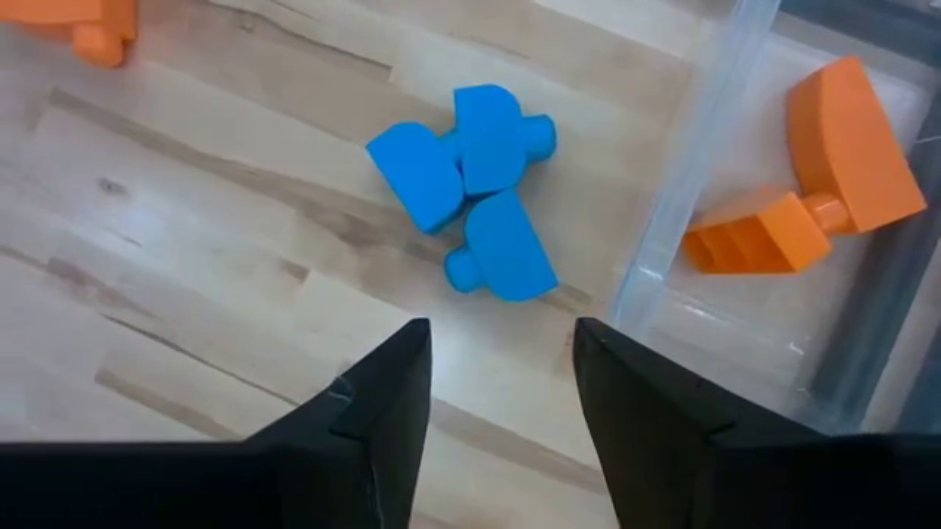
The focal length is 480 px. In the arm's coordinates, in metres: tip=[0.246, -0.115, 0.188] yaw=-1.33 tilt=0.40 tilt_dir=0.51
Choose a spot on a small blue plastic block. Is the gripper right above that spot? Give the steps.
Small blue plastic block: at (502, 259)
Spot straight below the gripper: (519, 301)
Gap right in the picture: about -0.011 m
Gap up in the picture: about 0.024 m
Picture right, in the arm's axes = (cos(yaw), sin(yaw)) = (cos(-1.33), sin(-1.33)) = (0.238, -0.971)
Picture up, in the arm's axes = (-sin(yaw), cos(yaw)) = (0.971, 0.238)
Move = gap right * picture right + gap up * picture up = -0.011 * (0.238, -0.971) + 0.024 * (0.971, 0.238) = (0.021, 0.016) m
New position = tip + move = (0.246, -0.115) + (0.021, 0.016) = (0.267, -0.099) m
Length of the move = sqrt(0.021^2 + 0.016^2) = 0.026 m
Lined up (within 0.02 m)? 0.026 >= 0.02, so no
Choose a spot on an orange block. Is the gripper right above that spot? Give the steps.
Orange block: at (96, 34)
Spot straight below the gripper: (519, 301)
Gap right in the picture: about -0.271 m
Gap up in the picture: about 0.170 m
Picture right, in the arm's axes = (cos(yaw), sin(yaw)) = (cos(-1.33), sin(-1.33)) = (0.238, -0.971)
Picture up, in the arm's axes = (-sin(yaw), cos(yaw)) = (0.971, 0.238)
Move = gap right * picture right + gap up * picture up = -0.271 * (0.238, -0.971) + 0.170 * (0.971, 0.238) = (0.101, 0.304) m
New position = tip + move = (0.246, -0.115) + (0.101, 0.304) = (0.347, 0.189) m
Length of the move = sqrt(0.101^2 + 0.304^2) = 0.320 m
Lined up (within 0.02 m)? 0.320 >= 0.02, so no
